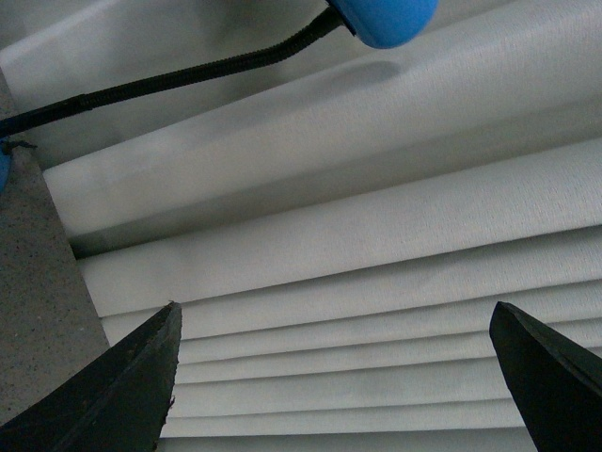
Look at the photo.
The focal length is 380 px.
How far does the camera sit from the spot at pixel (174, 224) in centimeters? Number only. 37.2
How far does the camera sit from the spot at pixel (335, 357) in centimeters? Number only. 31.9
How far does the camera sit from the spot at pixel (543, 265) in centimeters? Number only. 24.9
How far does the camera sit from the spot at pixel (183, 432) in centimeters? Number only. 39.9
How far does the camera sit from the spot at pixel (52, 367) in centimeters? Number only. 33.3
How far does the camera sit from the spot at pixel (284, 330) in centimeters? Number only. 32.5
